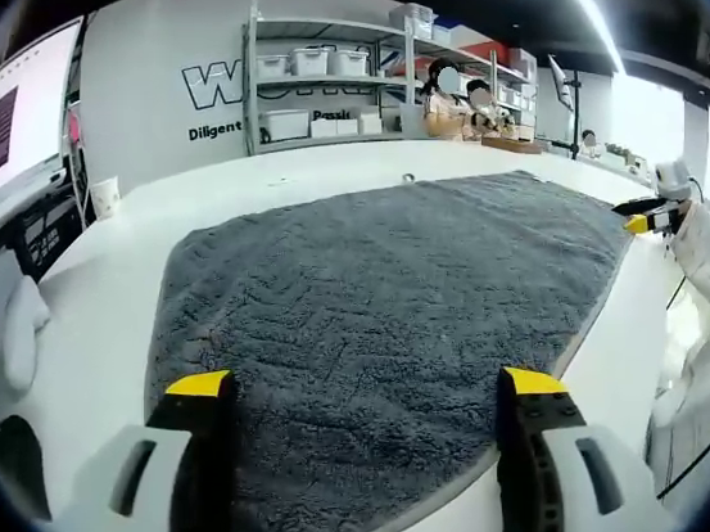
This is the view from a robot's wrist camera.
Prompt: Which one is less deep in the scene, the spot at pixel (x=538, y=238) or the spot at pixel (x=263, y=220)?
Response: spot at pixel (x=538, y=238)

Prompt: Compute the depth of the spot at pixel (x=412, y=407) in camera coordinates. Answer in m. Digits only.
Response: 0.101

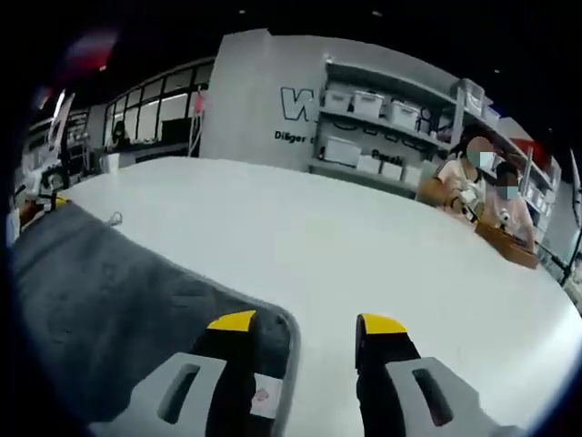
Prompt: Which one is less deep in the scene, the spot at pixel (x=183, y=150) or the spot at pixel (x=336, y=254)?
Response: spot at pixel (x=336, y=254)

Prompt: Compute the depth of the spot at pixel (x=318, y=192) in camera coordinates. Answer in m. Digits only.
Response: 0.544

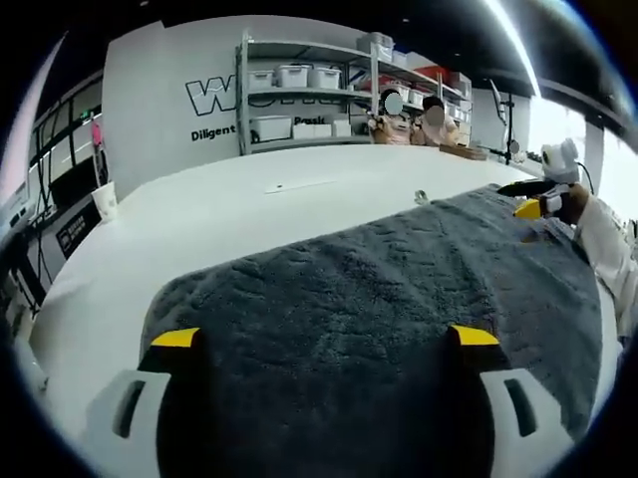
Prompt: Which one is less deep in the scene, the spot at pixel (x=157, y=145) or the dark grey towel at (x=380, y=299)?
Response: dark grey towel at (x=380, y=299)

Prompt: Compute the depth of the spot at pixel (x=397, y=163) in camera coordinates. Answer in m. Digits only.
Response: 0.564

